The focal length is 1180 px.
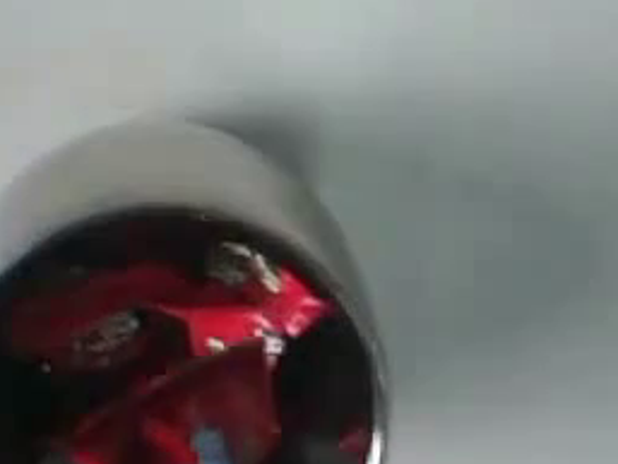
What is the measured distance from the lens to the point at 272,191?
0.649 feet

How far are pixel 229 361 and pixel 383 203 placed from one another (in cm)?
12.9

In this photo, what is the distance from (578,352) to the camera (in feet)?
0.852

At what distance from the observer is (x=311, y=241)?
0.187 meters

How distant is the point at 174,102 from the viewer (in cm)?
23.6

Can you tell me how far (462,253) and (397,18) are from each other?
5.1 cm

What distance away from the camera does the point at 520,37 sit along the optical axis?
0.242 meters

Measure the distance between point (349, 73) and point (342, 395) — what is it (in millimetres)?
80

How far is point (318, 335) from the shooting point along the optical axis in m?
0.182

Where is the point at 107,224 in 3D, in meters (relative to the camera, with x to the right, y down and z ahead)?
(-0.029, -0.001, 0.167)

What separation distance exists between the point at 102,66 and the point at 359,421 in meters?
0.094

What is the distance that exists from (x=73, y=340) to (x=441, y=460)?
0.107 m

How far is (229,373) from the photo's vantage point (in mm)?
120

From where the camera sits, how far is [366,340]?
6.94 inches

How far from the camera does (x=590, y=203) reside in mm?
252

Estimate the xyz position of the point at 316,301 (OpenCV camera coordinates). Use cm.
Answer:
(0.1, 1.0, 17.9)

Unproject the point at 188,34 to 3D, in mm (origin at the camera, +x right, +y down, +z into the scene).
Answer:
(-24, -39, 233)
